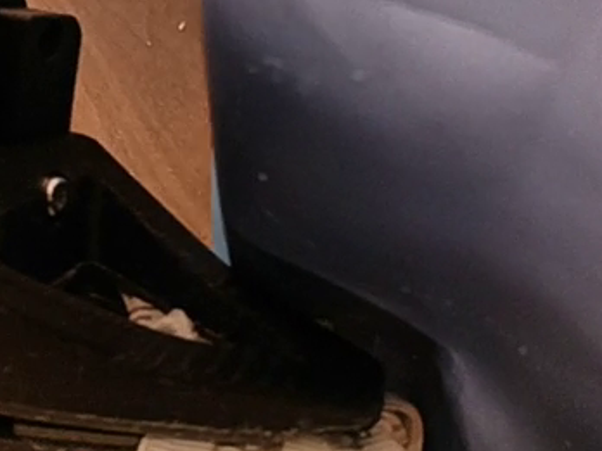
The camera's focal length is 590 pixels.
How far away from the viewer does the spot at (177, 152) sit? [m] Round it.
Roughly 0.23 m
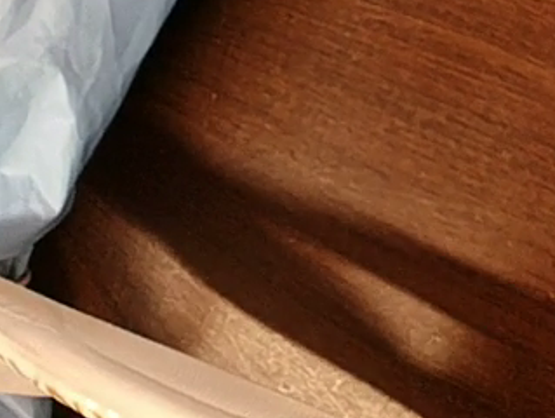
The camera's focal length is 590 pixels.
How far away from the viewer does the spot at (395, 2) sit? [m] Round it.
Roughly 0.10 m
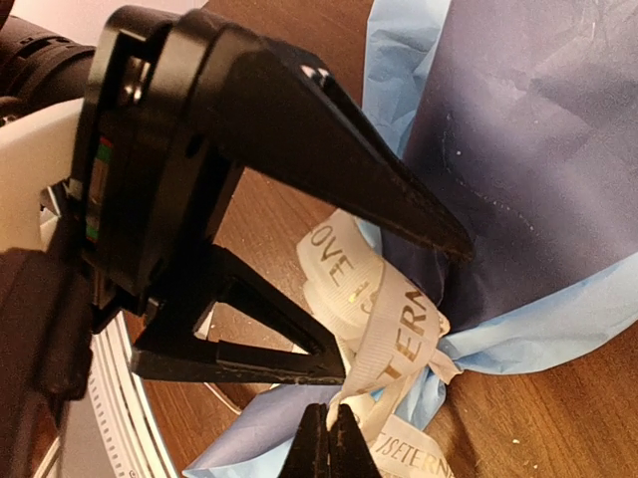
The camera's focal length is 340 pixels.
How far away from the viewer does the spot at (448, 138) sit? [m] Round it.
Roughly 0.09 m
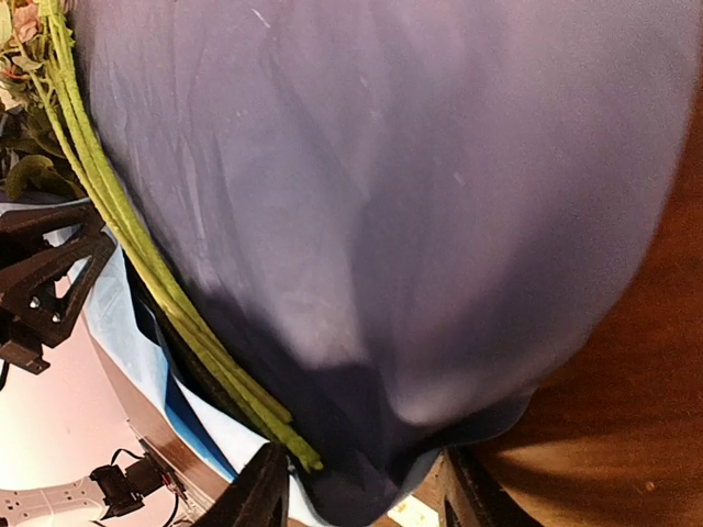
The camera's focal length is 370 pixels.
How far away from the viewer does the spot at (122, 419) sit? [m] Round it.
Roughly 0.68 m
